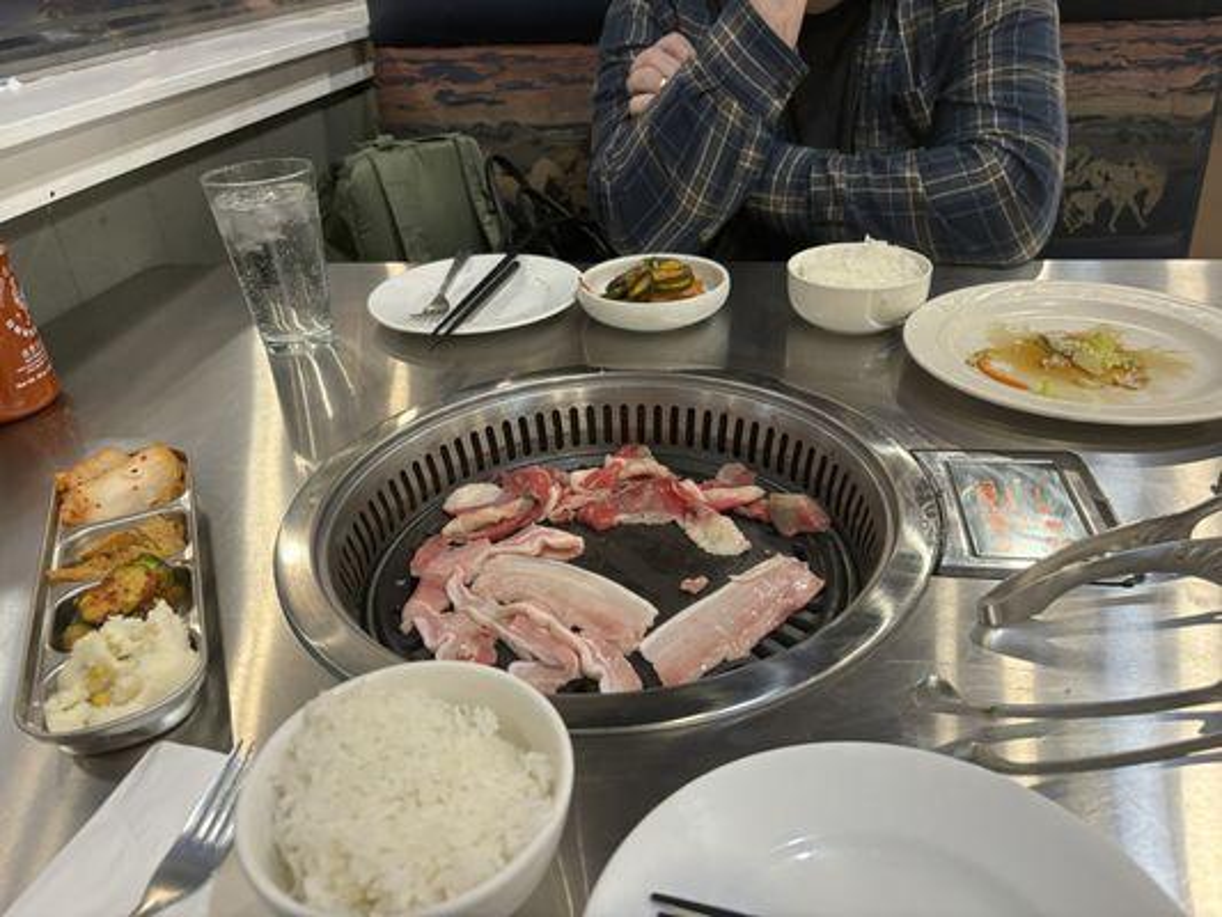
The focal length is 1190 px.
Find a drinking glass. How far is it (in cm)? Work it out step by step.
Pixel: (273, 246)
Opposite edges: (253, 161), (301, 342)
Apparent size = √((301 - 253)² + (342 - 161)²) = 187 px
True size ≈ 14.2 cm
Distance = focal length · true size / apparent size = 1190 · 14.2 / 187 = 90.4 cm
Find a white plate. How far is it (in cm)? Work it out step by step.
Pixel: (496, 315)
Opposite edges: (370, 303), (576, 287)
Apparent size = √((576 - 370)² + (303 - 287)²) = 207 px
True size ≈ 17.0 cm
Distance = focal length · true size / apparent size = 1190 · 17.0 / 207 = 97.7 cm
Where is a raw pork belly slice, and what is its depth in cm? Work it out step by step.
Pixel: (546, 645)
Opposite edges: (448, 590), (638, 688)
Apparent size = √((638 - 448)² + (688 - 590)²) = 214 px
True size ≈ 11.9 cm
Distance = focal length · true size / apparent size = 1190 · 11.9 / 214 = 66.2 cm
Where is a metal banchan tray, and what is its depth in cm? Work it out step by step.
Pixel: (53, 622)
Opposite edges: (72, 753), (138, 445)
Apparent size = √((138 - 72)² + (753 - 445)²) = 315 px
True size ≈ 15.4 cm
Distance = focal length · true size / apparent size = 1190 · 15.4 / 315 = 58.2 cm
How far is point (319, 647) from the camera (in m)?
0.616
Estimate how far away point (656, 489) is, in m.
0.794
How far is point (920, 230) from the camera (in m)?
1.060
